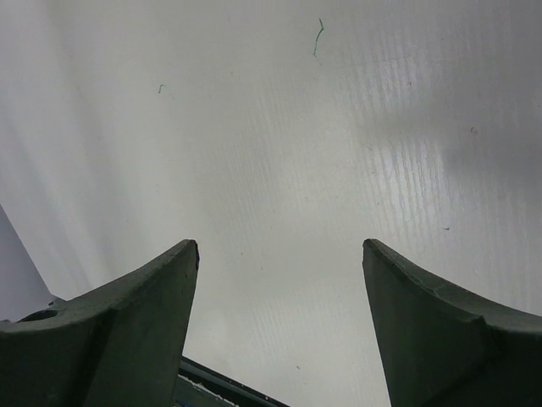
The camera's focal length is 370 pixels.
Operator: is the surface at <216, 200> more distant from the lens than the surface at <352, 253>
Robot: yes
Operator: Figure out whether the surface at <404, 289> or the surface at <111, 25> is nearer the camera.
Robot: surface at <404, 289>
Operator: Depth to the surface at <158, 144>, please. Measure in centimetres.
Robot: 29.7
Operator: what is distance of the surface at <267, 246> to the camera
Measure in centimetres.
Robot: 26.6
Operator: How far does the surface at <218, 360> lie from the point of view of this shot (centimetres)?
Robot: 40.1
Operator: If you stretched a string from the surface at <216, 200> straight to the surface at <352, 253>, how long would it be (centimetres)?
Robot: 11.5
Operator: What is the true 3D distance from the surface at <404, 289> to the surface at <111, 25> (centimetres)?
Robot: 27.9
